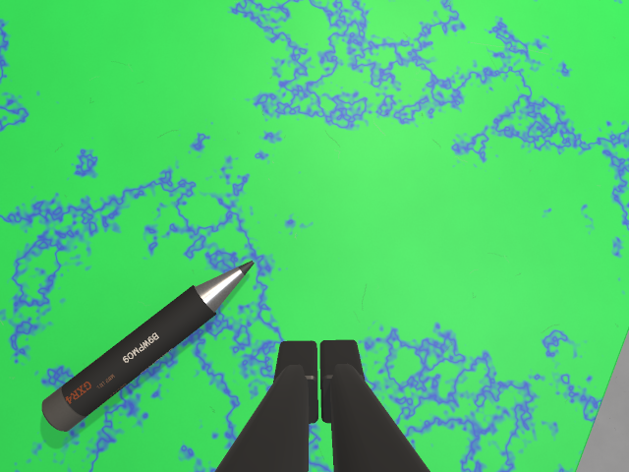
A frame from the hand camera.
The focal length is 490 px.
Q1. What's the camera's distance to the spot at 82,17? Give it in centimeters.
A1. 24.2 centimeters

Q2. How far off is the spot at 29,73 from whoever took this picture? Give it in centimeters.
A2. 23.6 centimeters

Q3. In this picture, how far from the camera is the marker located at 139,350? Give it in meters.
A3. 0.204 meters

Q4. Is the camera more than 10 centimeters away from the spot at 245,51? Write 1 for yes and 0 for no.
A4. 1

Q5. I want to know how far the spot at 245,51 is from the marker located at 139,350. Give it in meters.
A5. 0.152 meters

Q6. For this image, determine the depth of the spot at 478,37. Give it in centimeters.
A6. 25.6 centimeters

